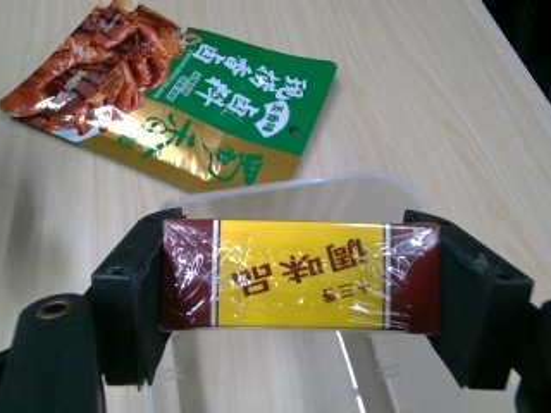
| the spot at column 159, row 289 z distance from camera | 77mm. |
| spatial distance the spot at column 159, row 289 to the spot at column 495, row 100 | 387mm. |
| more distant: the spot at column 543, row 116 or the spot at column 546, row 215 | The spot at column 543, row 116. |
